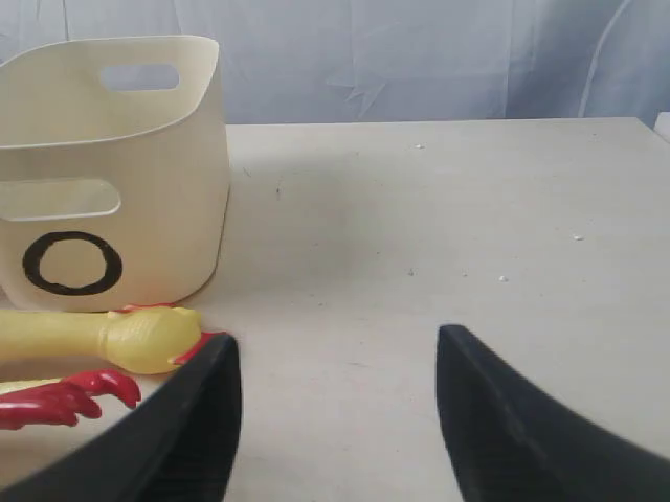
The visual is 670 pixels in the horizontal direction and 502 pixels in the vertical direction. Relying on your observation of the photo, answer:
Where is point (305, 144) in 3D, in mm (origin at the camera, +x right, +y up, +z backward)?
(-35, 102, -624)

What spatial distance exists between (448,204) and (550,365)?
20.2 cm

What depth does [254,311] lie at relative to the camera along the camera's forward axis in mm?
388

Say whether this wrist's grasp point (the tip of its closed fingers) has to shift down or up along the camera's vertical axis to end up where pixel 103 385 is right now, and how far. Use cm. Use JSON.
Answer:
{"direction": "down", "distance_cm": 4.9}

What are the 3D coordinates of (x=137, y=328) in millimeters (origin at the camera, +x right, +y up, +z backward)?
(-122, -62, -323)

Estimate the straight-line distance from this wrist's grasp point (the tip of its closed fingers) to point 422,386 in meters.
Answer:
0.225

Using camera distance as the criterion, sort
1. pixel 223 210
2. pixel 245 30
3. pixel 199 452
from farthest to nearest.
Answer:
pixel 245 30 > pixel 223 210 > pixel 199 452

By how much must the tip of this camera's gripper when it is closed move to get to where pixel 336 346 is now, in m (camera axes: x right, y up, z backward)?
(0.000, -0.048, -0.238)

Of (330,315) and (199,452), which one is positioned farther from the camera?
(330,315)

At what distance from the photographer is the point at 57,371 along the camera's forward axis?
1.115 feet

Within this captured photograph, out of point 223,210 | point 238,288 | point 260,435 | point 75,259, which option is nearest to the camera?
point 260,435

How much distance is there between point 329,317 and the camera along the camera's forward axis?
1.251 ft

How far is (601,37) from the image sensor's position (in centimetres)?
71.0

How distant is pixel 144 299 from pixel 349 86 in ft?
1.586

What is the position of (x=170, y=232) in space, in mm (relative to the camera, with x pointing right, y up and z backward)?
(-115, -3, -365)

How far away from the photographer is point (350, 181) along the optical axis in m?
0.548

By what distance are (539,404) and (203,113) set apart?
0.325 m

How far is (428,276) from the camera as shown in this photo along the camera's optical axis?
416 mm

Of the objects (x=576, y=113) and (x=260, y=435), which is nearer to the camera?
(x=260, y=435)

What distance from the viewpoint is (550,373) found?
335mm

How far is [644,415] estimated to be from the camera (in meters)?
0.308

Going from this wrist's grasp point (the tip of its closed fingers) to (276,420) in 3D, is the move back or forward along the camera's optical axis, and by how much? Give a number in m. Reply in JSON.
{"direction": "forward", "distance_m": 0.191}

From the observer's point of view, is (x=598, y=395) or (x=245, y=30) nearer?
(x=598, y=395)

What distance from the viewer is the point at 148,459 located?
71mm

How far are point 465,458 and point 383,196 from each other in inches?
16.84

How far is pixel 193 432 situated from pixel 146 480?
0.066 feet

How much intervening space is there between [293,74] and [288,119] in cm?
7.1
